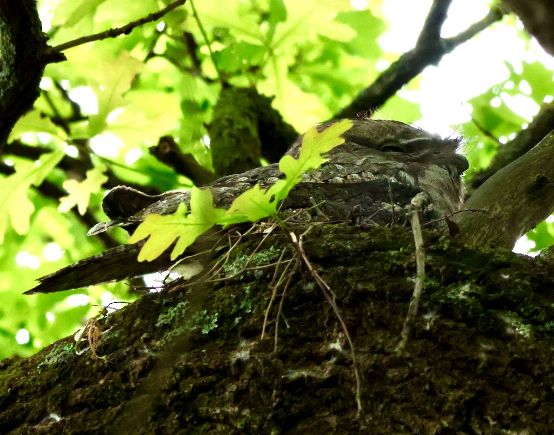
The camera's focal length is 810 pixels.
the camouflaged bird end-to-end length ... 45 centimeters
distance camera to the camouflaged bird ... 78 centimeters
